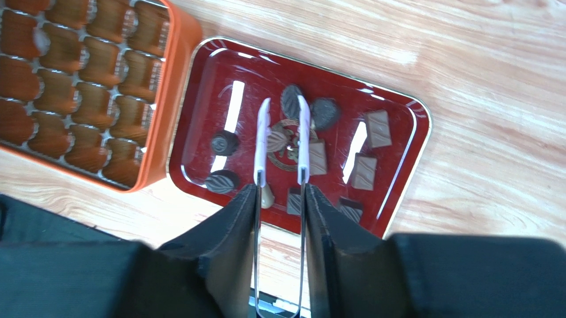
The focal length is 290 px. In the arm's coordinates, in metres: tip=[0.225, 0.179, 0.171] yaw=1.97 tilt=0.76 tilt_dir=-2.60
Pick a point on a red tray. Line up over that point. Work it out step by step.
Red tray: at (398, 172)
Spot straight below the gripper: (299, 154)
Offset right in the image ≈ 0.100 m
Offset up in the image ≈ -0.017 m
Image right, in the arm's axes = (cos(yaw), sin(yaw)) = (cos(1.97), sin(1.97)) = (-0.389, 0.921)
Image up, in the arm's axes = (-sin(yaw), cos(yaw)) = (-0.921, -0.389)
Move = offset right · image right + offset up · image up = 0.100 · (-0.389, 0.921) + (-0.017) · (-0.921, -0.389) = (-0.023, 0.099) m
New position = tip + move = (0.225, 0.179) + (-0.023, 0.099) = (0.202, 0.278) m
Distance to move = √((-0.023)² + 0.099²) = 0.102 m
Lined up already (within 0.02 m)? 0.102 ≥ 0.02, so no
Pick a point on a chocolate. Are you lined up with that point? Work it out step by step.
Chocolate: at (364, 171)
Spot straight below the gripper: (299, 154)
Offset right in the image ≈ 0.064 m
Offset up in the image ≈ -0.015 m
Image right, in the arm's axes = (cos(yaw), sin(yaw)) = (cos(1.97), sin(1.97)) = (-0.389, 0.921)
Image up, in the arm's axes = (-sin(yaw), cos(yaw)) = (-0.921, -0.389)
Move = offset right · image right + offset up · image up = 0.064 · (-0.389, 0.921) + (-0.015) · (-0.921, -0.389) = (-0.011, 0.065) m
New position = tip + move = (0.225, 0.179) + (-0.011, 0.065) = (0.214, 0.244) m
Distance to move = √((-0.011)² + 0.065²) = 0.066 m
Lined up (within 0.02 m)? 0.066 ≥ 0.02, so no
